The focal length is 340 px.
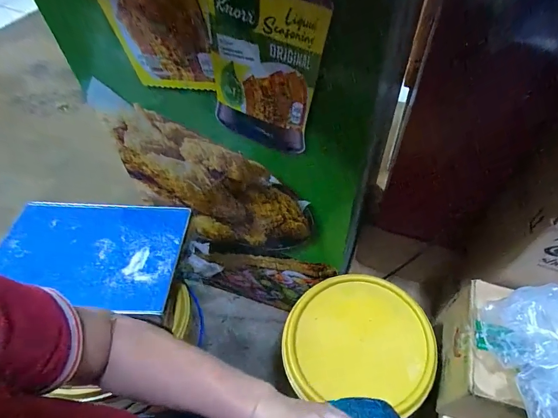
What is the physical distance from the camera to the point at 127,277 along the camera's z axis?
0.619 meters

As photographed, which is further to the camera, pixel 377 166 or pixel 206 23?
pixel 377 166

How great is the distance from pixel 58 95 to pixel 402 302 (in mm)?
1968

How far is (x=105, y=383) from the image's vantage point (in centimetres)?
36.0

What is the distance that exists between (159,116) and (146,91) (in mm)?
42

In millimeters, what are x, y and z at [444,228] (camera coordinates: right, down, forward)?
(462, 54, 904)

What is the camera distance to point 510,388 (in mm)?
437

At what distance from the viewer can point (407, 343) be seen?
0.611m

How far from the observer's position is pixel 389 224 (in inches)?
37.88

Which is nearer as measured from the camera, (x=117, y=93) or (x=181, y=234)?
(x=117, y=93)

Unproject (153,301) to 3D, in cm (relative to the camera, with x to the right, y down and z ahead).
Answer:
(-20.3, 15.6, 58.8)

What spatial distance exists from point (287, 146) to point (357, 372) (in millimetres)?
422

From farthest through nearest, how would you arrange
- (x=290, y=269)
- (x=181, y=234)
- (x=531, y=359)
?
(x=290, y=269)
(x=181, y=234)
(x=531, y=359)

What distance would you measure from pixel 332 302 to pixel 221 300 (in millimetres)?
436

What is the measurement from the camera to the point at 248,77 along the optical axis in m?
0.488

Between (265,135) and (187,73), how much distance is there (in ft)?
0.432

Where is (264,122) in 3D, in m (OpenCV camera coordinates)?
(-0.017, -0.122, 0.521)

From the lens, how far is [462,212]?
2.834 feet

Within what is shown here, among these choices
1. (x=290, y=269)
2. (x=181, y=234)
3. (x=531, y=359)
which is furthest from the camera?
(x=290, y=269)

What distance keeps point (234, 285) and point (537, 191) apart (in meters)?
0.817

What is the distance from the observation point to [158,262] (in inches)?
24.96

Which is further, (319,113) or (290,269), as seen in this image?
(290,269)

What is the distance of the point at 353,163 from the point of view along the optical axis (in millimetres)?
531
